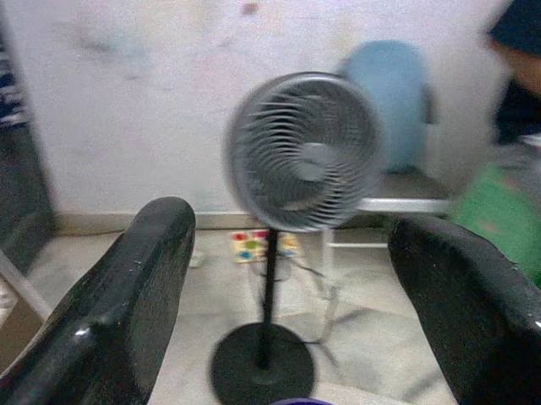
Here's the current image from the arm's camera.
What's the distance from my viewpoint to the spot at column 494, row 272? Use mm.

65

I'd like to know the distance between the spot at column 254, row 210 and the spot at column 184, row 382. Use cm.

59.0

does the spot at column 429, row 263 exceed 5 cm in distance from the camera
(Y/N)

Y

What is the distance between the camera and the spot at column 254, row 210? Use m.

0.542

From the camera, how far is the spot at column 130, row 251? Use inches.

2.7

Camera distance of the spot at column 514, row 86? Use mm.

844

